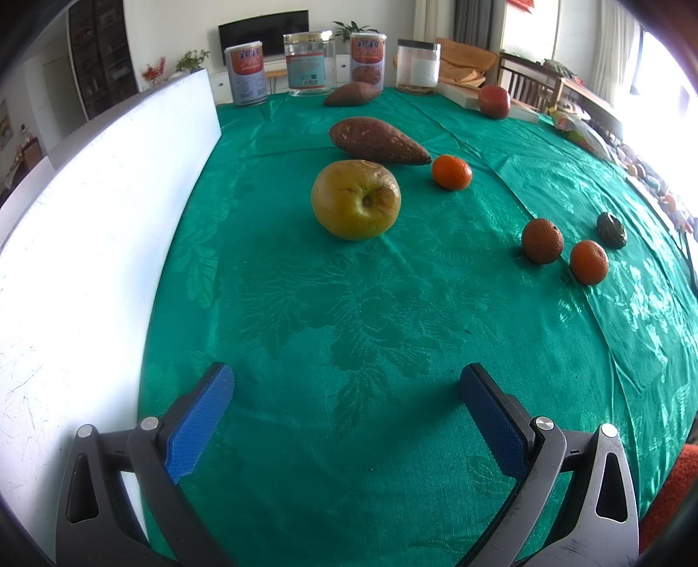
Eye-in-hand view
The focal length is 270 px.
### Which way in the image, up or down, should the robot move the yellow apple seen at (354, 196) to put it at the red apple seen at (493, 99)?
Up.

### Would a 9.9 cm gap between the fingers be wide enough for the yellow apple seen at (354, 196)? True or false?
True.

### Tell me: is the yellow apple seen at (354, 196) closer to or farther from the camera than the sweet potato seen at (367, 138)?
Closer.

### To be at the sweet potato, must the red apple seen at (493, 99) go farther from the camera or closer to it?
Closer.

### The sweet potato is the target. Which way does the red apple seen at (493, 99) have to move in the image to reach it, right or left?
Left.

